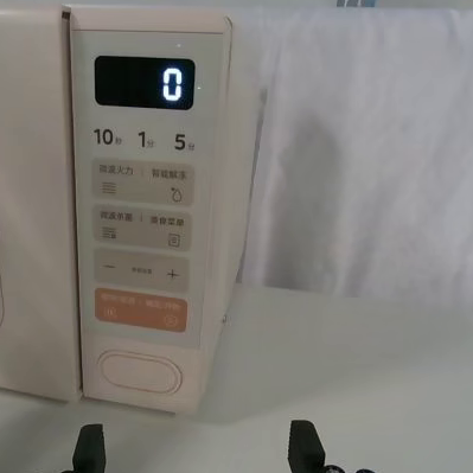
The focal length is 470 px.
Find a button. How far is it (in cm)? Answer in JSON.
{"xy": [141, 374], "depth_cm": 30.9}
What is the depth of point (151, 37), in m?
0.23
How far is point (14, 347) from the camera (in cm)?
32.4
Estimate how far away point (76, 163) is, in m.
0.26
